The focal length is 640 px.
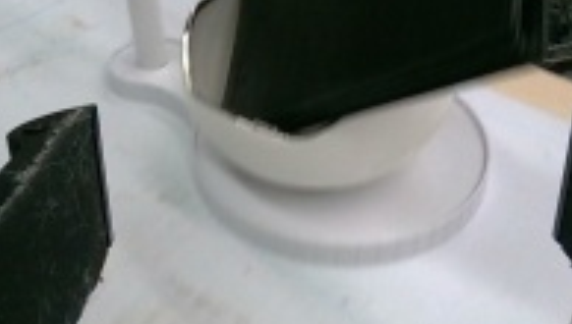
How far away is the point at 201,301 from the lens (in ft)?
0.972

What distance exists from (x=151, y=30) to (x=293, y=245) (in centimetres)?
17.9

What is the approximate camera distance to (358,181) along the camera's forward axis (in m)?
0.305

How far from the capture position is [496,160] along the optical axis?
370 mm

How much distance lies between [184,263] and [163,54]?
0.166 metres

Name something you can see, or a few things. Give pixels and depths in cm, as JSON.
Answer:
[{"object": "white bowl", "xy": [322, 151], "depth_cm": 27.8}]

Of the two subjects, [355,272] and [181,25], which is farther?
[181,25]

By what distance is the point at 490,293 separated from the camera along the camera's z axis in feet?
0.980

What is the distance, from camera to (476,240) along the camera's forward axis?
1.062 ft

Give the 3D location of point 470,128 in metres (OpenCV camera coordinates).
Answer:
(0.106, -0.019, 0.370)

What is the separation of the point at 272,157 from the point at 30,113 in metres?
0.197

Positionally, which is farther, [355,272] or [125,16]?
[125,16]

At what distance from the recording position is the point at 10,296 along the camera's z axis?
0.074 meters

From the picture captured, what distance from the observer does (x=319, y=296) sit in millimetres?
298

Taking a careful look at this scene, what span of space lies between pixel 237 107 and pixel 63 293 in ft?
0.746

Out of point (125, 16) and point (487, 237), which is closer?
point (487, 237)

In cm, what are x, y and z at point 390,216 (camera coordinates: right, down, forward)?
(5.2, 2.7, 31.9)

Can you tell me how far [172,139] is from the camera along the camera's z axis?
0.386 meters
